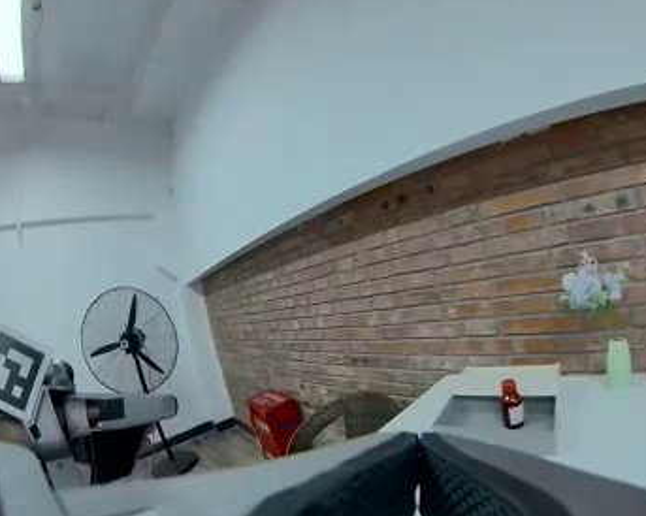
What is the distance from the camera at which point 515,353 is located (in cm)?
66.0

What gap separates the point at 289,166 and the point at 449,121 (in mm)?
737

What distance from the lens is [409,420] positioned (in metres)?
0.618

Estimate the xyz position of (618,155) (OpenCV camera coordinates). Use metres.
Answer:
(0.680, -0.288, 0.434)

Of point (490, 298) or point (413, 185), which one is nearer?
point (490, 298)

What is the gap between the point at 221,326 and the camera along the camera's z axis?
2.544 metres

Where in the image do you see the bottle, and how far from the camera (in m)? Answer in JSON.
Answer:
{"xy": [509, 405], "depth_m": 0.422}

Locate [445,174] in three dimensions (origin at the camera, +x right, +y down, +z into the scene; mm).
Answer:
(369, -275, 830)

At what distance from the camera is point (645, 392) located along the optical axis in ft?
1.023

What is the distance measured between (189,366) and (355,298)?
7.547 ft

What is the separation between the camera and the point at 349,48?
3.076 feet

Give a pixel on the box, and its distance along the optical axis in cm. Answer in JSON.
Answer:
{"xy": [471, 420], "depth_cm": 50.5}

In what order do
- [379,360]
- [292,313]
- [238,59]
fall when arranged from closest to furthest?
[379,360], [292,313], [238,59]

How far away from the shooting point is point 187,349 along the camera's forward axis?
9.044 ft

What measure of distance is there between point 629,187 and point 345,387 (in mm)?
1333

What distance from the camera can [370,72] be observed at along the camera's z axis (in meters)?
0.865

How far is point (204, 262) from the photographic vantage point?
2250mm

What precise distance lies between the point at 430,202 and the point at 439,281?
26.4 centimetres

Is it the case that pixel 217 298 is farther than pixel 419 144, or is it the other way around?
pixel 217 298
